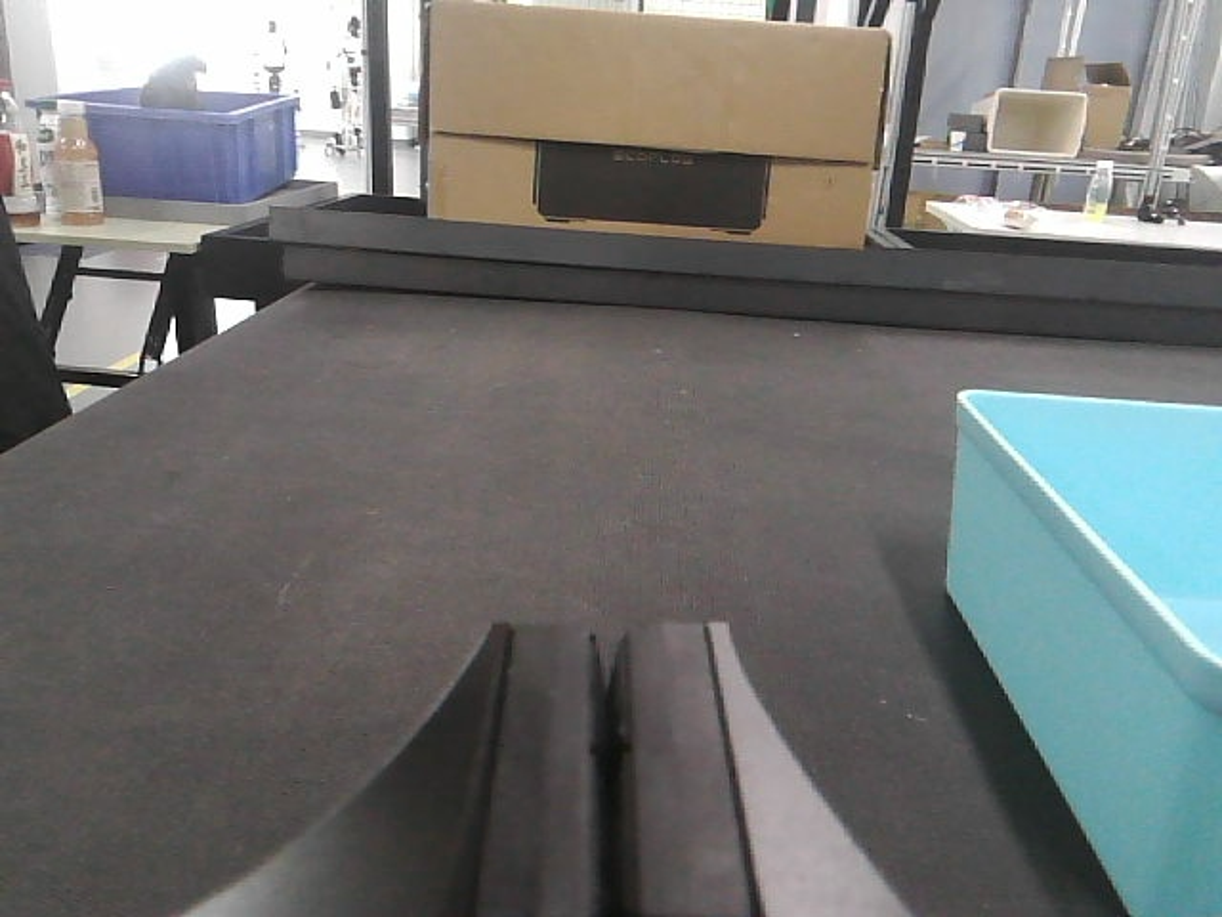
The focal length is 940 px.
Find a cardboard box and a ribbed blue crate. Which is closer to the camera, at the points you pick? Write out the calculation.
Cardboard box: at (583, 119), depth ≈ 96.2 cm
Ribbed blue crate: at (1083, 564), depth ≈ 31.4 cm
Depths: 31.4 < 96.2
Closer to the camera: ribbed blue crate
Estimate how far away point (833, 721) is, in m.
0.372
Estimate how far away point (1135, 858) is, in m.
0.282
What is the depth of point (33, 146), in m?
1.496
